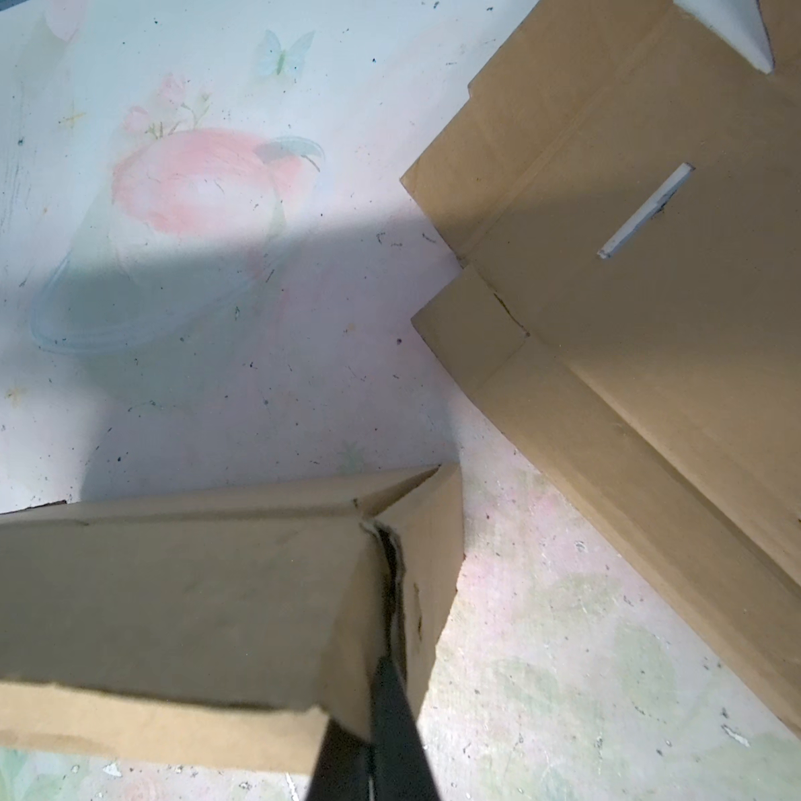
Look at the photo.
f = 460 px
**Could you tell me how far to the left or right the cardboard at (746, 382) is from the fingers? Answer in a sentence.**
My estimate is 18.4 centimeters to the right.

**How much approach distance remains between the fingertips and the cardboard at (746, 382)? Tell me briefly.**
About 13.9 centimeters.

